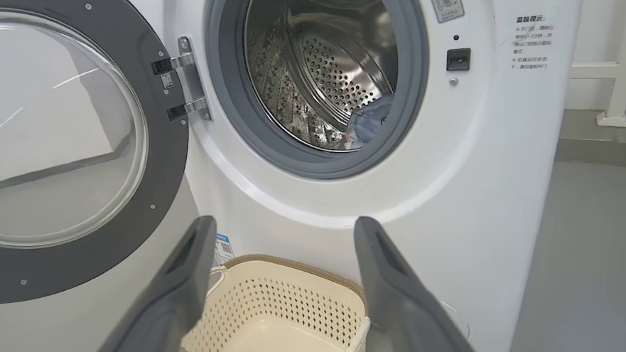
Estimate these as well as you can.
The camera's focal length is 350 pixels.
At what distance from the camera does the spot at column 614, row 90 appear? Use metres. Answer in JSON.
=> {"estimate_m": 0.968}
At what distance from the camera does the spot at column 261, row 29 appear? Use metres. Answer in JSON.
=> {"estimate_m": 0.656}
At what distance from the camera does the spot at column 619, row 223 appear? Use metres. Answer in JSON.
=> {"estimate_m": 0.794}
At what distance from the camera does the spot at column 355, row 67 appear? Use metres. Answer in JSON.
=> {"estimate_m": 0.739}
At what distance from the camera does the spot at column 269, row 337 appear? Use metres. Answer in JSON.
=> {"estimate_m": 0.624}
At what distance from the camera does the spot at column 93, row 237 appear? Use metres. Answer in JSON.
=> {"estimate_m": 0.455}
